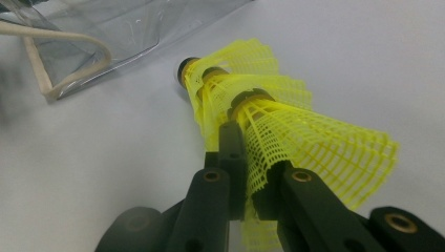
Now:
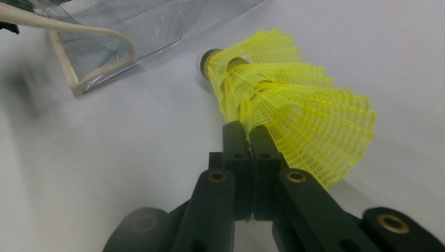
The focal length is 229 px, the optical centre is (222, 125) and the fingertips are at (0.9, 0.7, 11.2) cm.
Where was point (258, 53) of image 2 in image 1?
[236, 62]
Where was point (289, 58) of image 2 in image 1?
[267, 68]
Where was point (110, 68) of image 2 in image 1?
[86, 74]
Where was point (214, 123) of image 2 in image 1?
[191, 133]
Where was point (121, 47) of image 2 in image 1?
[97, 52]
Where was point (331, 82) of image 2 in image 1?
[310, 97]
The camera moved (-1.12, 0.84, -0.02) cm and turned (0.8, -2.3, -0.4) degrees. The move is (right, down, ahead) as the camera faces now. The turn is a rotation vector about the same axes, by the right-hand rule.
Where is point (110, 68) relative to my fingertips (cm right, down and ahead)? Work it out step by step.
Same point in image 1: (86, 74)
Lens distortion: small, but the parallax is too slight for a reliable depth
Depth ≈ 21.7 cm
Right of the camera = (x − centre x) × depth / focal length = (110 − 222) × 21.7 / 229 = -10.6 cm
Down from the camera = (y − centre y) × depth / focal length = (68 − 125) × 21.7 / 229 = -5.4 cm
From the fingertips = (right, down, depth) − fingertips = (-10.6, -5.4, 21.7) − (0.9, 0.7, 11.2) = (-11.5, -6.1, 10.5) cm
Is that point where the fingertips would close? no
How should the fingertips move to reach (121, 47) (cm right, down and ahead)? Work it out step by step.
Same point in image 1: (97, 52)
Lens distortion: small
With the camera's turn undone = (97, 52) rotated by (-0.8, 2.3, 0.4) degrees = (110, 56)
Parallax in x = 110 − 121 = -11 px
Pixels from centre = 110 − 222 = -112 px
Depth = (focal length × move right − pixels from centre × move ahead) / parallax = (229 × (-1.12) − (-112) × (-0.02)) / (-11) = (-256.48 − 2.24) / (-11) = -258.72 / (-11) = 23.5 cm
Right of the camera ≈ -10.5 cm
Down from the camera ≈ -8.1 cm
From the fingertips = (right, down, depth) − fingertips = (-10.5, -8.1, 23.5) − (0.9, 0.7, 11.2) = (-11.4, -8.8, 12.3) cm
Is that point where the fingertips would close? no
